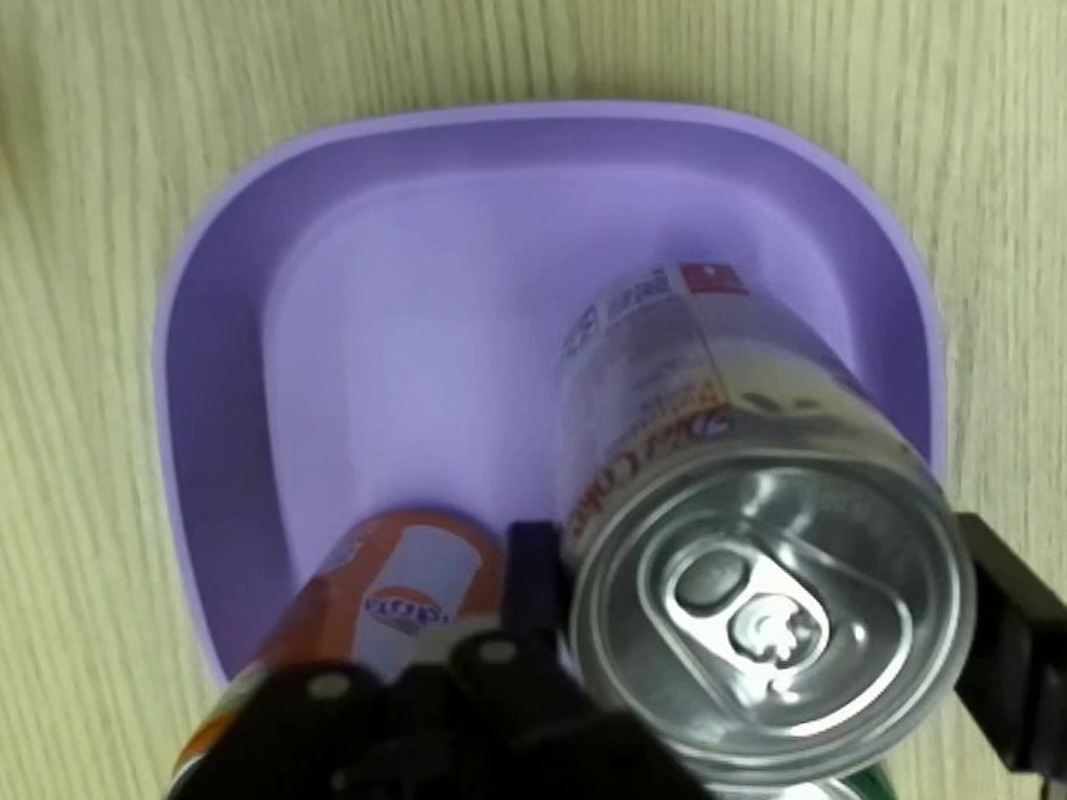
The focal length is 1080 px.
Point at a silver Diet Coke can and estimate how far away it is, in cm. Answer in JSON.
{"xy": [763, 546], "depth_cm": 14.5}
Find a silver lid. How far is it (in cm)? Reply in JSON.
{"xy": [769, 617], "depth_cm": 14.8}
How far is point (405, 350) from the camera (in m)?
0.28
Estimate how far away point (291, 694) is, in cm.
11.4
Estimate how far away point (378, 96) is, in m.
0.26
